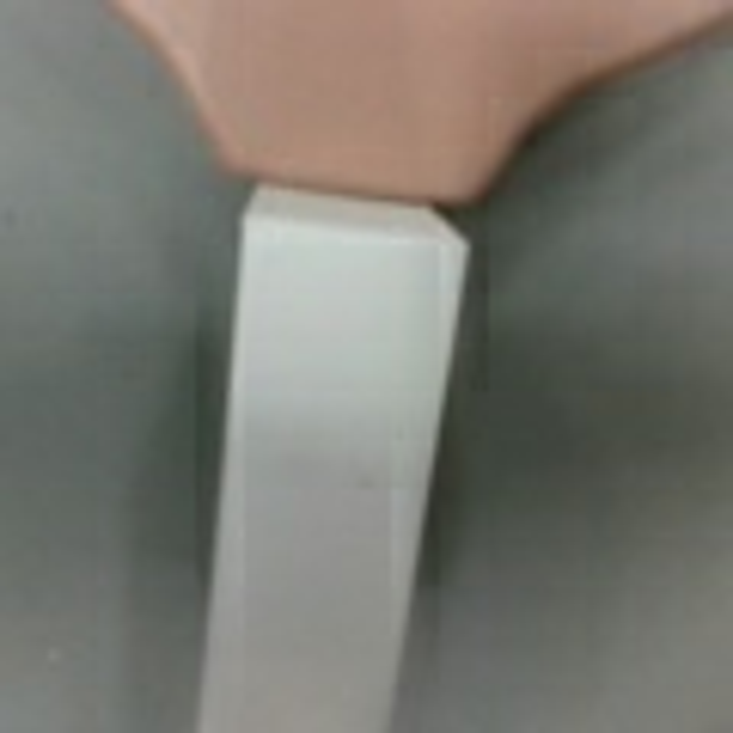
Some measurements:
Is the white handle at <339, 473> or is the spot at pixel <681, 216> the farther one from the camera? That's the spot at pixel <681, 216>.
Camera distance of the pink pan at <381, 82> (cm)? Approximately 10.1 cm.
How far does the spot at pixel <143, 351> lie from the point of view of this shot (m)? Roughly 0.126 m.
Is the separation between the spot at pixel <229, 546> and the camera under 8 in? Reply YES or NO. YES
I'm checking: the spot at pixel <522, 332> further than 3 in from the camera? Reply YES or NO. YES
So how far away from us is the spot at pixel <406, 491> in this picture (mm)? It's about 91 mm away.
